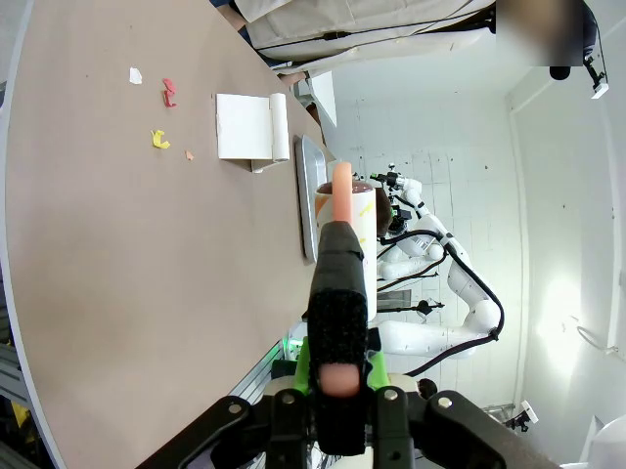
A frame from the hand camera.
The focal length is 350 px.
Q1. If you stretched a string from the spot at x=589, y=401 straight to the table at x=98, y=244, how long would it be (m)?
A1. Looks like 3.323 m.

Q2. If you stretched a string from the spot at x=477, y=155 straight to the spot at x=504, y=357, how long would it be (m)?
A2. Looks like 2.483 m.

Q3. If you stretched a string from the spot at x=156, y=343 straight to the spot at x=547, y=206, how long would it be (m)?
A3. Looks like 3.723 m.

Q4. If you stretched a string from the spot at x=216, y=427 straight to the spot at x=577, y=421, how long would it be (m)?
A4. Looks like 3.493 m.

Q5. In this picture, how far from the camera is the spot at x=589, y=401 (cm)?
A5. I'd say 206.3 cm.

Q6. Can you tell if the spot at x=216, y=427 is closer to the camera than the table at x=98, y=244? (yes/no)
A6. yes

